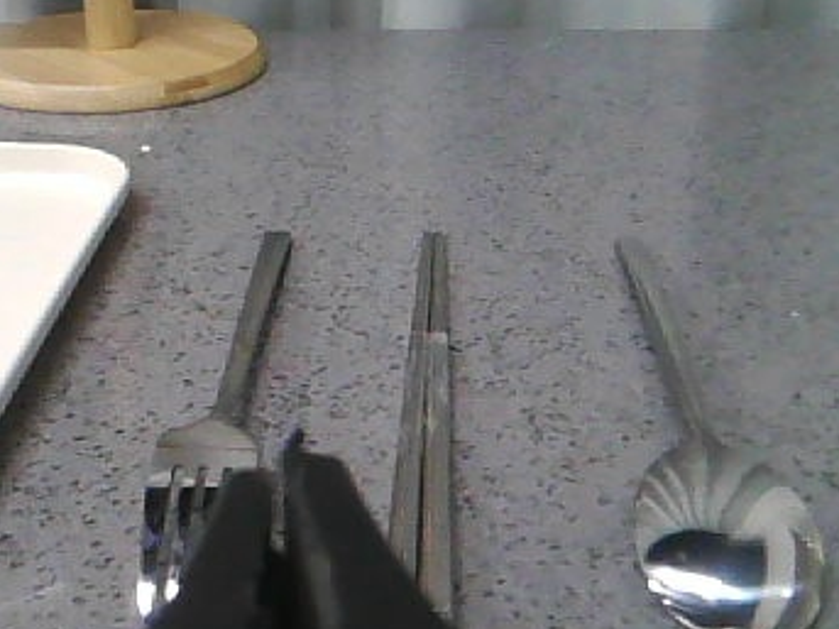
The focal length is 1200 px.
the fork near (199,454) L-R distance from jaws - 18 mm to the left
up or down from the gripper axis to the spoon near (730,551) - down
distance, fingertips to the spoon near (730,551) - 163 mm
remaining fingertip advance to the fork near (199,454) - 132 mm
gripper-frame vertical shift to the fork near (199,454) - 69 mm down
